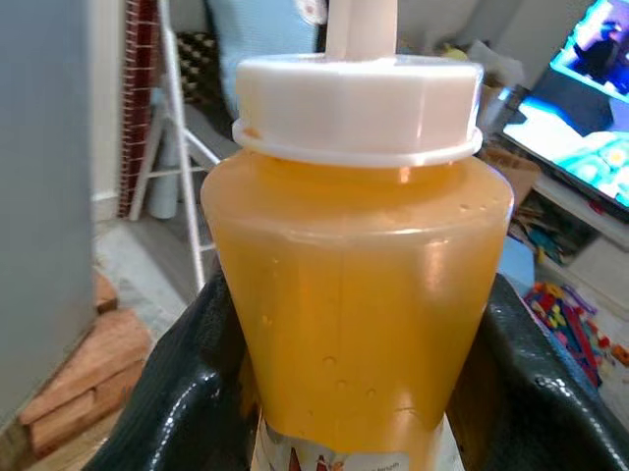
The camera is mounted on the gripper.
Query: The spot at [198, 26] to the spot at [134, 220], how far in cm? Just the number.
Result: 58.5
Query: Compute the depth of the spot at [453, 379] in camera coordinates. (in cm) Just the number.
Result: 6.7
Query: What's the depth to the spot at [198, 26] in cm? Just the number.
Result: 83.4
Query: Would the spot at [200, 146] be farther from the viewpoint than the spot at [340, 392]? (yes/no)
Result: Yes
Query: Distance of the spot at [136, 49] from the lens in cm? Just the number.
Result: 86.8
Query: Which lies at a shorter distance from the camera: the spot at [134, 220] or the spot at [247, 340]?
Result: spot at [247, 340]
